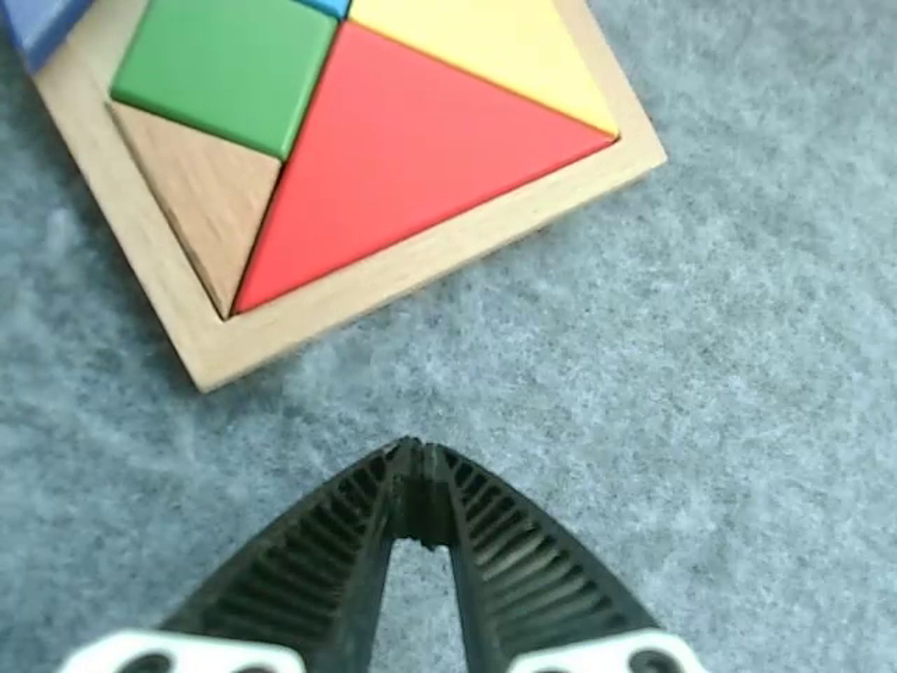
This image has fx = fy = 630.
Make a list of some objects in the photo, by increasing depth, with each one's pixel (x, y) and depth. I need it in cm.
- brown wooden triangle block: [215, 194], 12.6 cm
- wooden puzzle tray: [271, 175], 12.9 cm
- green square block: [241, 72], 13.0 cm
- red triangle block: [395, 142], 13.7 cm
- yellow block: [526, 48], 15.0 cm

